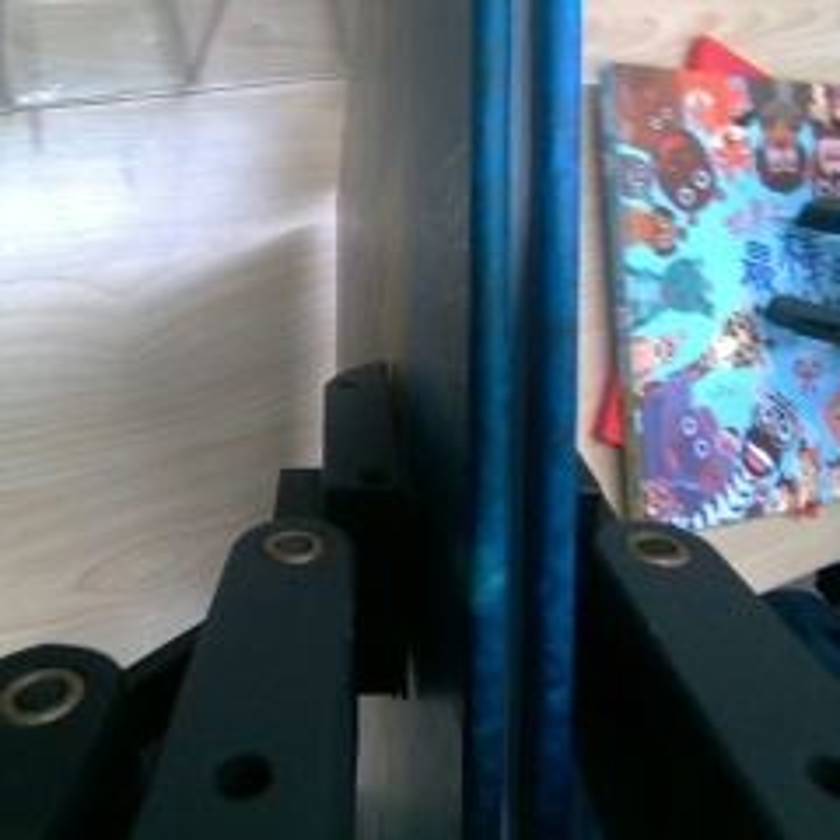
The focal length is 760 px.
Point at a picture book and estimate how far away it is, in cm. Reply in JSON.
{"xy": [764, 435], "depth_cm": 44.5}
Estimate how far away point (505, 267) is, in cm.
6.6
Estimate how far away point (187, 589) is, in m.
0.34
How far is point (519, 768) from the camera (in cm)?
6.7
